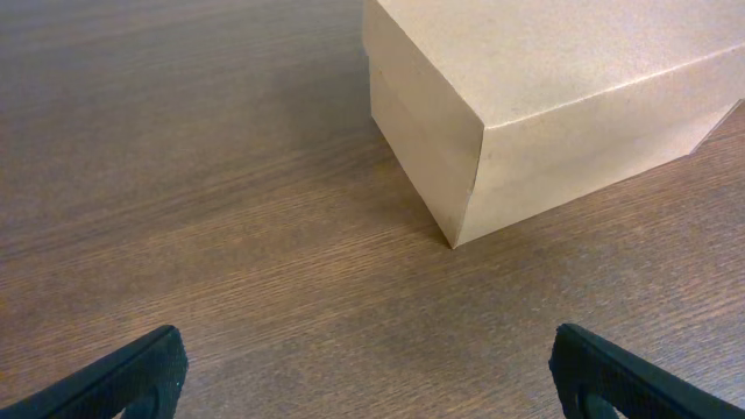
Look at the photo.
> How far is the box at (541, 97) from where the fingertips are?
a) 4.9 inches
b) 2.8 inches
a) 4.9 inches
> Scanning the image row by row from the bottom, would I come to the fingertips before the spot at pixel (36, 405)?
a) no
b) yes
a) no
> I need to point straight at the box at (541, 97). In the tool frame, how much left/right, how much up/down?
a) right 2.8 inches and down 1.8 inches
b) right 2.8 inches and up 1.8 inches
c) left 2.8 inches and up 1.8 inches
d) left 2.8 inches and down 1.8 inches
b) right 2.8 inches and up 1.8 inches
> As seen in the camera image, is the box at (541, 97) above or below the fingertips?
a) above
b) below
a) above
